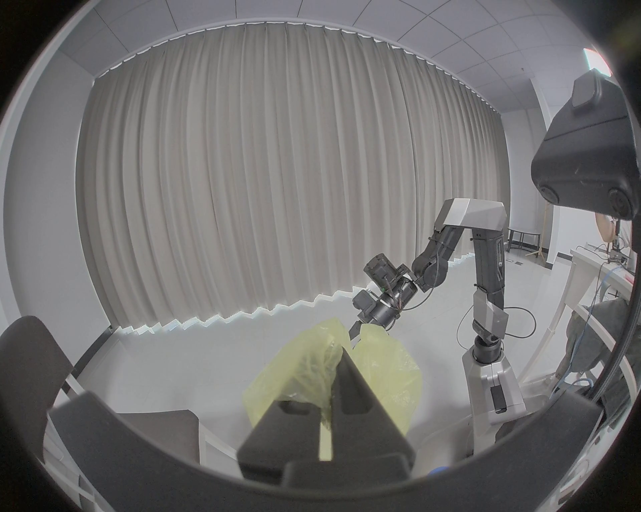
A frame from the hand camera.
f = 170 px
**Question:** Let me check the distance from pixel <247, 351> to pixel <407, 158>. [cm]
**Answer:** About 221.9 centimetres.

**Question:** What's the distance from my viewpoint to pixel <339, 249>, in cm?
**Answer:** Looks like 151.8 centimetres.

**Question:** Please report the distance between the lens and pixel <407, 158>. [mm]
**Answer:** The depth is 1516 millimetres.

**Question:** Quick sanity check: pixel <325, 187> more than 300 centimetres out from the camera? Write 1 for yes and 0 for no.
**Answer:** 0

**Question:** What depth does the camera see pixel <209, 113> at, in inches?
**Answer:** I'd say 37.8 inches.

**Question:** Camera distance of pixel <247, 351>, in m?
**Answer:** Estimated at 1.036 metres.

